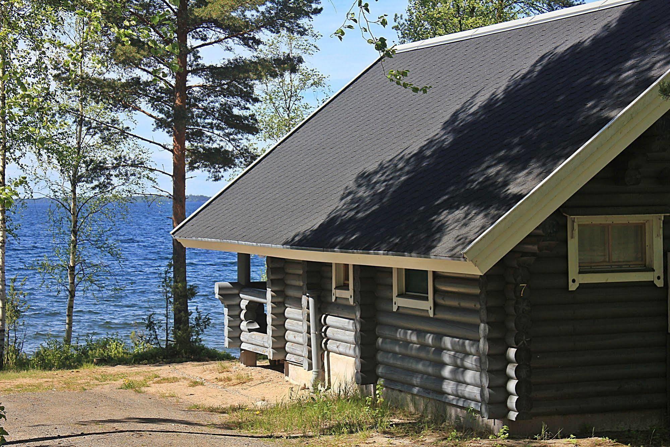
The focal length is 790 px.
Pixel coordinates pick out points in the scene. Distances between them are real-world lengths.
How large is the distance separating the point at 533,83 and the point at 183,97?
1218 centimetres

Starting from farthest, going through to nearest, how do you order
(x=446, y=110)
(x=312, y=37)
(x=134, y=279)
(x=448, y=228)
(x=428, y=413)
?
(x=134, y=279) > (x=312, y=37) > (x=446, y=110) > (x=428, y=413) > (x=448, y=228)

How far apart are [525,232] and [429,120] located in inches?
184

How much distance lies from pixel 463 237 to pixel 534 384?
7.48 feet

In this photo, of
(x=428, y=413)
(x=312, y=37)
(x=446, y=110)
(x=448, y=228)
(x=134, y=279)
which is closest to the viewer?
(x=448, y=228)

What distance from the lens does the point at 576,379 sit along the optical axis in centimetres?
970

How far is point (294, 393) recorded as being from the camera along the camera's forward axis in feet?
44.3

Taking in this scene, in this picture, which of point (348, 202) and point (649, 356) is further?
point (348, 202)

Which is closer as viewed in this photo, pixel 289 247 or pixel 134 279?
pixel 289 247

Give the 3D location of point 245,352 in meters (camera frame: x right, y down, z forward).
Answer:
(-1.86, 2.70, 16.50)

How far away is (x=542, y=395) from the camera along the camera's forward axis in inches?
376

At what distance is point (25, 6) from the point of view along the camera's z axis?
59.3 ft

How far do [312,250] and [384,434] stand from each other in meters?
2.66

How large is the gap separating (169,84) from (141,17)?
11500 mm

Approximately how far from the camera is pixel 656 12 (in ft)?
35.7

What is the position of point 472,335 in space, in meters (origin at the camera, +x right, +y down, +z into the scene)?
(1.69, 1.39, 9.77)

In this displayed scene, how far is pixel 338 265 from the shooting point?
12500 millimetres

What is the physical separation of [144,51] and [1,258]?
6.35m

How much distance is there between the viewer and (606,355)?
387 inches

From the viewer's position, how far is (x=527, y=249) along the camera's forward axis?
9062 mm

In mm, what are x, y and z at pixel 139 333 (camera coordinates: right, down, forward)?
(-7804, 4384, 31547)

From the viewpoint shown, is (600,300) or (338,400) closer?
(600,300)

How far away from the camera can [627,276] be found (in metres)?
9.86
